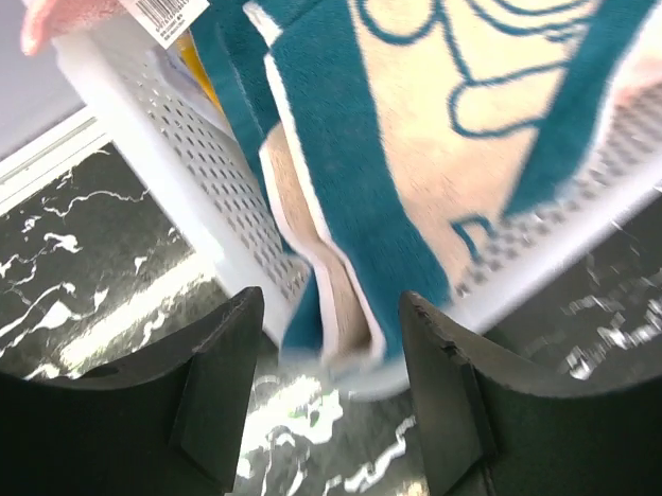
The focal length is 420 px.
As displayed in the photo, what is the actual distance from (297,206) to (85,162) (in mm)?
151

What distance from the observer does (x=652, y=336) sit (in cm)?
31.2

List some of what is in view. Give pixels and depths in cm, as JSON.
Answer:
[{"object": "basket wall", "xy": [175, 173], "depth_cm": 17.9}]

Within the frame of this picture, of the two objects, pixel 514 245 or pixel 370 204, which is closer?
pixel 514 245

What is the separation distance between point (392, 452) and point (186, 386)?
25.3 centimetres

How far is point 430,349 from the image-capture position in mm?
103

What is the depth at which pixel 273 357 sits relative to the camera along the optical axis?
11.14 inches

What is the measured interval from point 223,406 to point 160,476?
33 millimetres

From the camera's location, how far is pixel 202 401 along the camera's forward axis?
0.283ft

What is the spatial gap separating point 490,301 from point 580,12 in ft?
0.596

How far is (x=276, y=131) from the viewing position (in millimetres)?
237

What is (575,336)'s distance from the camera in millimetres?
306

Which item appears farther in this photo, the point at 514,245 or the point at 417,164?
the point at 417,164

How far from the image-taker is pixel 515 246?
20.7 cm

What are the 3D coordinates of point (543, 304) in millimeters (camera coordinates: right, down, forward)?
(158, 42, 304)

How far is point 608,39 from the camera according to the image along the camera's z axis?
0.797 ft

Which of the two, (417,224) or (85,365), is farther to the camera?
(85,365)

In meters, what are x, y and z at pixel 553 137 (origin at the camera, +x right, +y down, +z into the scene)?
(0.131, -0.065, 0.240)
